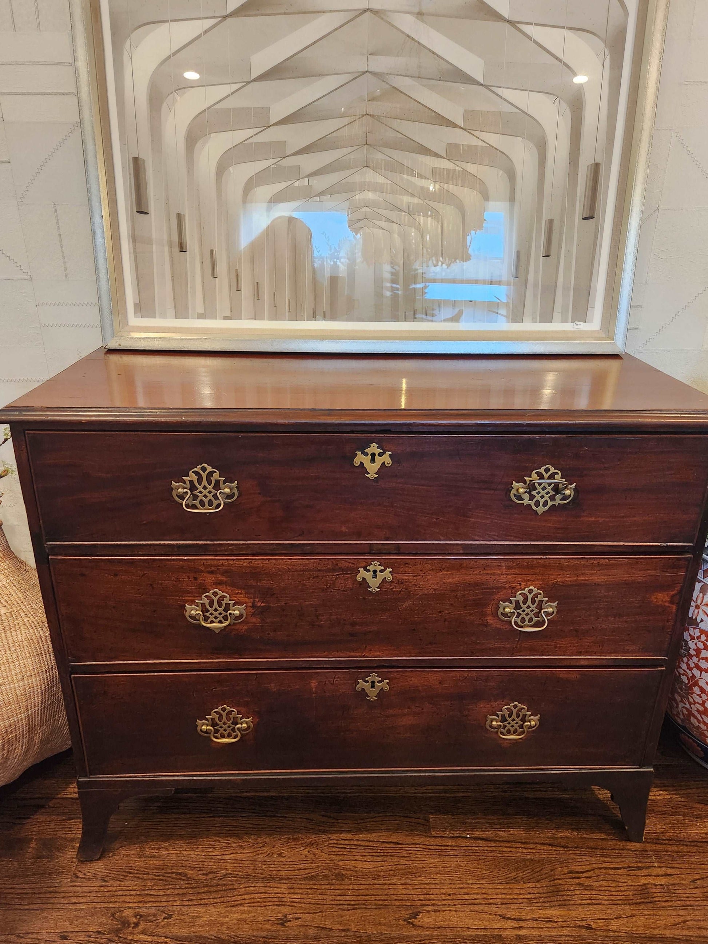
Prompt: How long is the middle drawer @ x=367, y=608 in actual size? Use a full sentence.
Response: Lengthwise, the middle drawer @ x=367, y=608 comes in at around 0.95 meters.

Prompt: Depth to the bottom drawer @ x=362, y=720, please. Use a full sentence.
Response: By my estimate, the bottom drawer @ x=362, y=720 is 1.13 meters from the camera.

Prompt: From the image, estimate how long the bottom drawer @ x=362, y=720 really is. Use a full sentence.
Response: Judging from the image, the bottom drawer @ x=362, y=720 is about 0.94 meters long.

Prompt: how far is it the brass hardware @ x=543, y=490 to the middle drawer @ x=367, y=608
Use a full sentence.
Response: From the brass hardware @ x=543, y=490 to the middle drawer @ x=367, y=608 it is 0.32 meters.

Prompt: What's the ornate brass handle @ x=204, y=490's width? Use a full sentence.
Response: To fit around the ornate brass handle @ x=204, y=490, the fingers should spread 0.09 meters.

Prompt: From this vantage point, how far off is the ornate brass handle @ x=204, y=490? Use a full sentence.
Response: The ornate brass handle @ x=204, y=490 sits 0.96 meters from the camera.

Prompt: Tell me the distance from the viewpoint to the middle drawer @ x=367, y=608. Use a full sentence.
Response: The range from the camera to the middle drawer @ x=367, y=608 is 1.04 meters.

Prompt: camera to the brass hardware @ x=543, y=490 distance pls
Use a full sentence.
Response: The distance between the camera and the brass hardware @ x=543, y=490 comes out to 0.98 meters.

